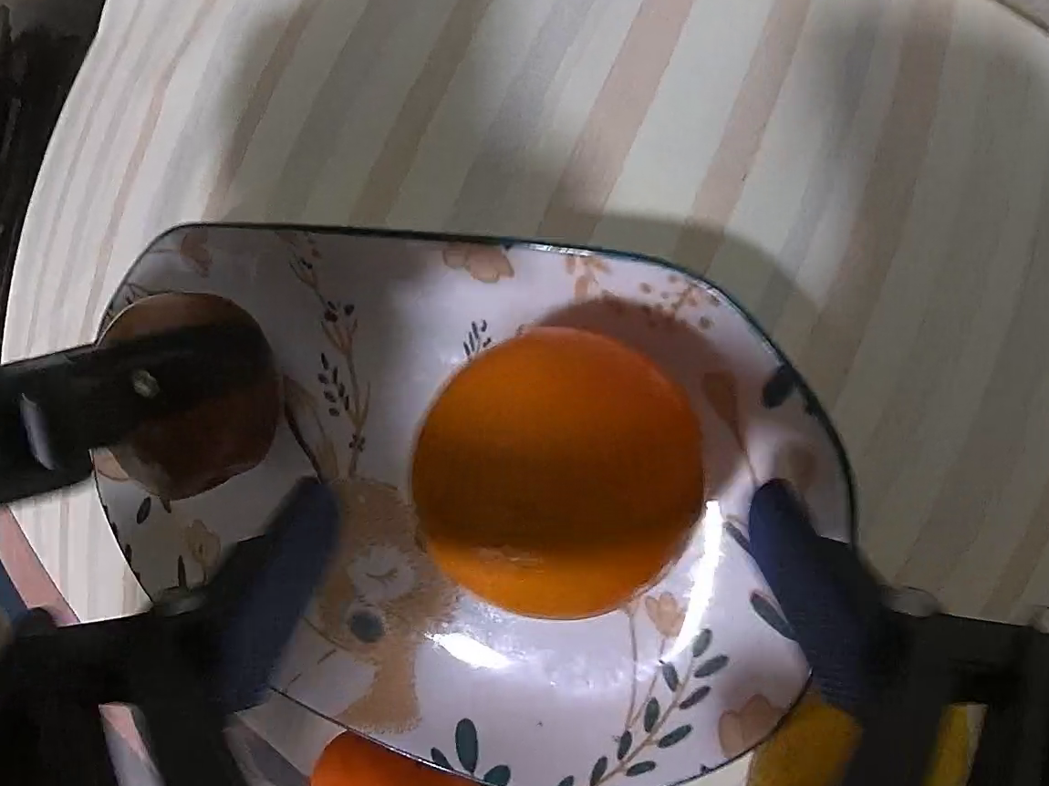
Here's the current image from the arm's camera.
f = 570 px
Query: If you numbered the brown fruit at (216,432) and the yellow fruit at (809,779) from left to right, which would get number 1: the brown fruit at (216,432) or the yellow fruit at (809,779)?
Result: the brown fruit
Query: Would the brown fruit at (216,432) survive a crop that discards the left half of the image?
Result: no
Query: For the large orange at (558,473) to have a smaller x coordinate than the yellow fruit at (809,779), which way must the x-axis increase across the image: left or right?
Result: right
